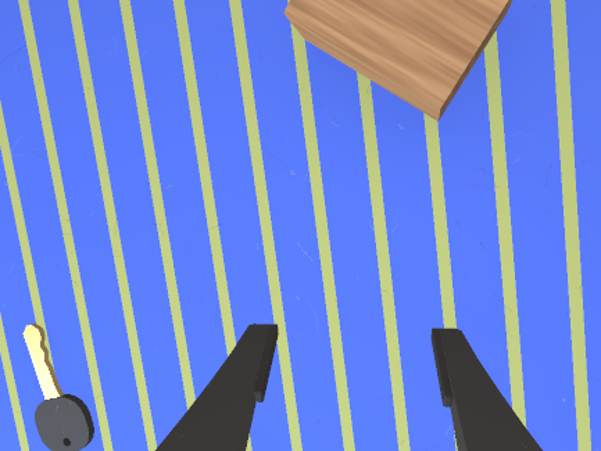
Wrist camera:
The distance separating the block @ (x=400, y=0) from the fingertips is 3.9 inches.
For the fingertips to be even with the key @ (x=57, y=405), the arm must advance 0.7 inches.
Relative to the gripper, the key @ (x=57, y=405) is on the left.
